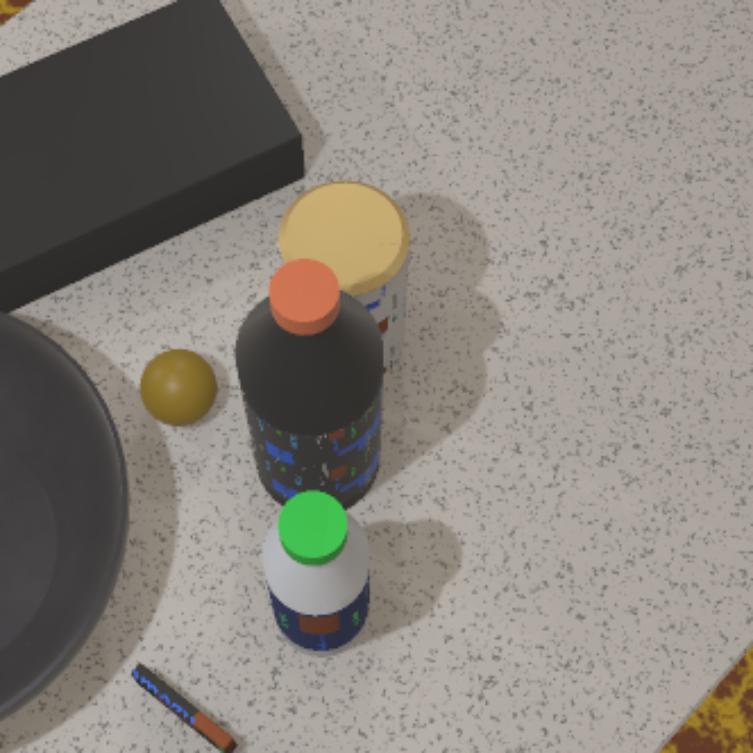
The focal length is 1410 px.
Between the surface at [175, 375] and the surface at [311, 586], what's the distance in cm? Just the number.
17.3
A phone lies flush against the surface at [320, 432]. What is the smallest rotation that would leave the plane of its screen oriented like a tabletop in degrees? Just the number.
90
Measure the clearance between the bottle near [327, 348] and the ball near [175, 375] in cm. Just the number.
2.7
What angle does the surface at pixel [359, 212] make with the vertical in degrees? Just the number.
90
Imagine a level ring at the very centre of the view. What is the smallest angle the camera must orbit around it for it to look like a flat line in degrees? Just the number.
67
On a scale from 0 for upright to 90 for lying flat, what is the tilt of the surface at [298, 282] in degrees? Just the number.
90
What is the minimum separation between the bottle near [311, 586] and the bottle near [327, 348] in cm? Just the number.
2.6
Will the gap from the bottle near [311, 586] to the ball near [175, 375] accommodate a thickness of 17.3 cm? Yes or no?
No
